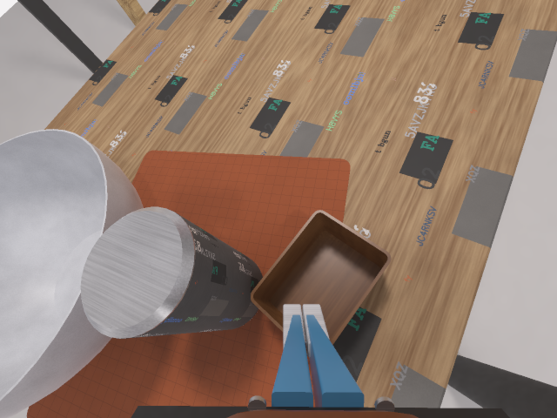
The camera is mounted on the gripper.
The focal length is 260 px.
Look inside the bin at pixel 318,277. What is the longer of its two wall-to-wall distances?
0.080 m
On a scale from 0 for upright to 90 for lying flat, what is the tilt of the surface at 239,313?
0 degrees
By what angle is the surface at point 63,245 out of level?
37 degrees
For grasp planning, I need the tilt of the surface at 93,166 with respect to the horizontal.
65 degrees
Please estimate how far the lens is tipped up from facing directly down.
27 degrees
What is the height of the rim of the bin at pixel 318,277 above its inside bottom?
0.045 m
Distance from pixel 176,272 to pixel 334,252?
0.142 m
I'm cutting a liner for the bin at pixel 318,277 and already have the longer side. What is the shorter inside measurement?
0.058 m
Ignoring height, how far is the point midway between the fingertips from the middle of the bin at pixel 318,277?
0.023 m
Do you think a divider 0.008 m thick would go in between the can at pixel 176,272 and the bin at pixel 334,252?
no
